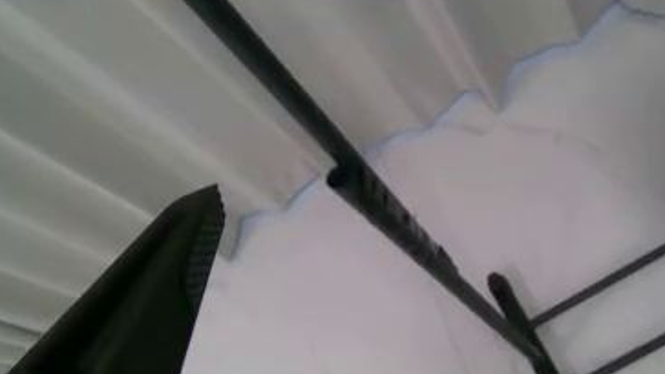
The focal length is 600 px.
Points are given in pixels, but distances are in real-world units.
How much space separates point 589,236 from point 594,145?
0.213 m

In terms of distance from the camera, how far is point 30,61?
1.112 meters

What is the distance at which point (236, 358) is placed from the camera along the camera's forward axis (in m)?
1.403

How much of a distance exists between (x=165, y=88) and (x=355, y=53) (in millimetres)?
387

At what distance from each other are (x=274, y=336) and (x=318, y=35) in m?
0.679

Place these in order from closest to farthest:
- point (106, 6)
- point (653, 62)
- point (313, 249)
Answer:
1. point (106, 6)
2. point (653, 62)
3. point (313, 249)

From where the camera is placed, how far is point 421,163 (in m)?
1.413

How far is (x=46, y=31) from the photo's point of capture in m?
1.055

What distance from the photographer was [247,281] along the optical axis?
150.6 centimetres

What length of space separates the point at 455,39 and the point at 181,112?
586 millimetres

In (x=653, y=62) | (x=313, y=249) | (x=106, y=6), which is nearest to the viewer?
(x=106, y=6)

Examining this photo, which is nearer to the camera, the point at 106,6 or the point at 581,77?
the point at 106,6

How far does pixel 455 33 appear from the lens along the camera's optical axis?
1.219 m

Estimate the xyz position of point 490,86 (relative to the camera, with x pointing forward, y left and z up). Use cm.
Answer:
(133.2, -36.0, 22.8)

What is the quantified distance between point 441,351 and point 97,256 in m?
0.819

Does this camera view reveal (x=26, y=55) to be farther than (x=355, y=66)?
No

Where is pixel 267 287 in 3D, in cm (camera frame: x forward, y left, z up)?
(146.4, 15.5, -24.7)

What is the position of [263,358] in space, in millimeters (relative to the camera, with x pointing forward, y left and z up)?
(1363, 155, -394)

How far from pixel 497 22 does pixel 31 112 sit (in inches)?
37.21

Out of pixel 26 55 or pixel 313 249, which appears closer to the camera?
pixel 26 55

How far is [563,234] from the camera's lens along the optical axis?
3.740 feet

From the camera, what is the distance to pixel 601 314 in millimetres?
1026

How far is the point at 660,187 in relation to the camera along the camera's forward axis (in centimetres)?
108.6
